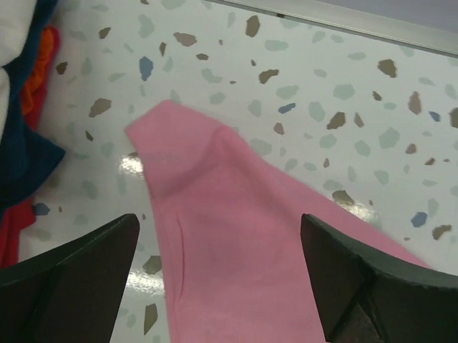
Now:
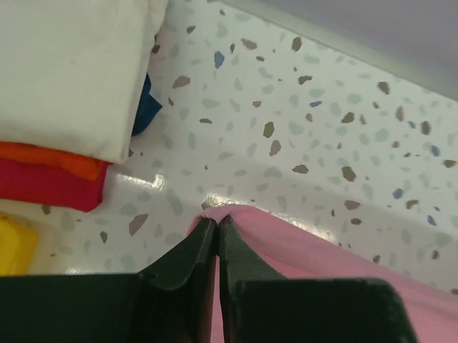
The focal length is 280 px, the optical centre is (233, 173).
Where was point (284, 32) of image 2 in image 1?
[233, 12]
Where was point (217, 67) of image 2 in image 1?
[144, 79]
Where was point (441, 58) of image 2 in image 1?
out of view
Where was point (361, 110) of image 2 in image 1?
[354, 107]
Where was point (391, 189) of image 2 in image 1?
[409, 213]
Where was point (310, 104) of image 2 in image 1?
[279, 110]
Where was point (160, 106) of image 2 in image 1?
[62, 150]
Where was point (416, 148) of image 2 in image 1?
[443, 151]
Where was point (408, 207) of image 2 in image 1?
[436, 237]
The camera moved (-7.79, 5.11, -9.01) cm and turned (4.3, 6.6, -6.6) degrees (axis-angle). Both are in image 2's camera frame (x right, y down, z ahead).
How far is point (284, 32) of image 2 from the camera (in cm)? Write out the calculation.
Same point in image 1: (233, 12)
Lens distortion: small
Corrected for the turn = (233, 12) rotated by (-4.3, -6.6, 6.6) degrees = (218, 38)
Shift in x = 218 - 284 = -66 px
Pixels from centre = 218 - 233 = -15 px
Depth = (focal length * move right - pixels from centre * move ahead) / shift = (280 * (-7.79) - (-15) * (-9.01)) / (-66) = (-2181.2 - 135.15) / (-66) = -2316.35 / (-66) = 35.1 cm
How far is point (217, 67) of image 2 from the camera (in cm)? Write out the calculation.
Same point in image 1: (144, 79)
Lens distortion: small
Corrected for the turn = (144, 79) rotated by (-4.3, -6.6, 6.6) degrees = (120, 87)
Shift in x = 120 - 217 = -97 px
Pixels from centre = 120 - 233 = -113 px
Depth = (focal length * move right - pixels from centre * move ahead) / shift = (280 * (-7.79) - (-113) * (-9.01)) / (-97) = (-2181.2 - 1018.13) / (-97) = -3199.33 / (-97) = 33.0 cm
